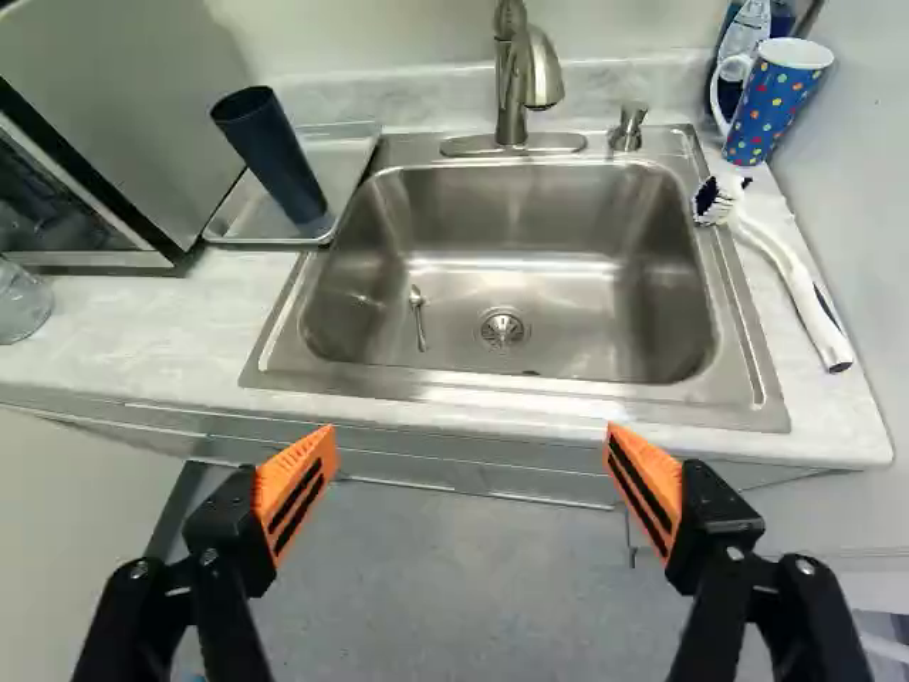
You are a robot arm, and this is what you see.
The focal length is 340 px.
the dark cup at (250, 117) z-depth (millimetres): 420
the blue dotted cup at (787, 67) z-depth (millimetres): 398
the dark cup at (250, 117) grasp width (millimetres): 76
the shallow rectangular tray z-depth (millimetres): 594
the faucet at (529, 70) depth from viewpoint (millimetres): 354
